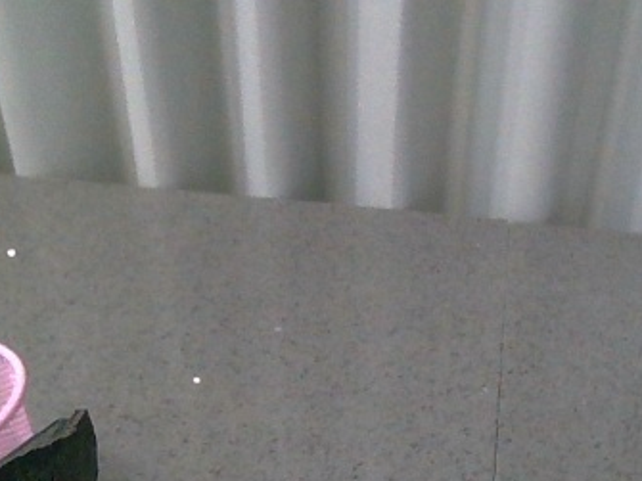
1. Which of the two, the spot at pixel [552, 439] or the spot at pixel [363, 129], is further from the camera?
the spot at pixel [363, 129]
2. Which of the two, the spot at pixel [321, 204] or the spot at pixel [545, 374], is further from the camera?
the spot at pixel [321, 204]
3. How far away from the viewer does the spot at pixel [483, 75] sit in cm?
roughly 66.6 cm
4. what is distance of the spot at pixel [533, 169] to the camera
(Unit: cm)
roughly 67.5 cm
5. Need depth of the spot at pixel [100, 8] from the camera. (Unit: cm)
roughly 72.0 cm
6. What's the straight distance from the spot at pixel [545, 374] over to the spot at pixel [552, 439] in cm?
roughly 6.1 cm
